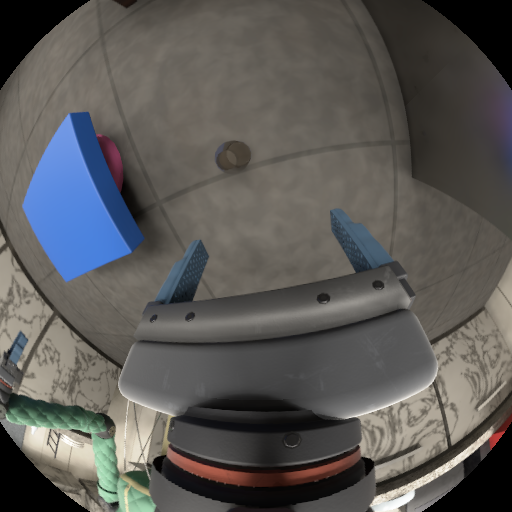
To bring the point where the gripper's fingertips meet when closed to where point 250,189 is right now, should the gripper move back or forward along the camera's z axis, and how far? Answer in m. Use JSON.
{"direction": "forward", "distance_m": 0.175}

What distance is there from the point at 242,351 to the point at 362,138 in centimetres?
37.6

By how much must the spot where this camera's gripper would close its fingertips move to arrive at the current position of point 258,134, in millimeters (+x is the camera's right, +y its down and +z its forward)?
(-4, -189, 115)

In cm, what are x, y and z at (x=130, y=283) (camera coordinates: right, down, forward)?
(-40.6, 8.9, 49.4)

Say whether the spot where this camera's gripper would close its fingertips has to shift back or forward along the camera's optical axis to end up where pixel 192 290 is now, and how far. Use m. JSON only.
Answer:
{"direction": "back", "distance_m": 0.026}

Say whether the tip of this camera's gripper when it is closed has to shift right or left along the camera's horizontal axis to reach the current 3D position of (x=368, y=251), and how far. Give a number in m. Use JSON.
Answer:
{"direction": "right", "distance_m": 0.052}

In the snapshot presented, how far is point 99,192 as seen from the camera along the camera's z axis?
0.656 feet

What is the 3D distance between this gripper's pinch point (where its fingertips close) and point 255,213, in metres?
0.21

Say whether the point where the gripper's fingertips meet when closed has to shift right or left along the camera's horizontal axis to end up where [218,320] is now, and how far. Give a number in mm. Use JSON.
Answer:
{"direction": "left", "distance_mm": 21}

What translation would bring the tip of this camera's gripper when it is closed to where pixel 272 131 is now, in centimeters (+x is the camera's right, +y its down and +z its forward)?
(2.0, -19.3, 11.1)

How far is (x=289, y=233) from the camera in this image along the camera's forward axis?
377 millimetres

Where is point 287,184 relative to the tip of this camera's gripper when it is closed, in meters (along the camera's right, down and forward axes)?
(0.050, -0.113, 0.166)

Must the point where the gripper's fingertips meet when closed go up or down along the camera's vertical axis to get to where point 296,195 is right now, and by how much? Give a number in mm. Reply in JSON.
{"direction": "up", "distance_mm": 96}

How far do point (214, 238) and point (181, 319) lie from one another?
0.34m

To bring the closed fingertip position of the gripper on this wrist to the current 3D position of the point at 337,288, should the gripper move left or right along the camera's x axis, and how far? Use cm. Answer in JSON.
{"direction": "right", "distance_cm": 2.0}

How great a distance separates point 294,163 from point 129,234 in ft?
1.03

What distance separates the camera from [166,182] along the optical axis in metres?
0.32

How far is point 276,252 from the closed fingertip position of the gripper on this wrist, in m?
0.26

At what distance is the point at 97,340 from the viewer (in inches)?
36.27

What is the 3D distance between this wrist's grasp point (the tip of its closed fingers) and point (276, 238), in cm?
23.7
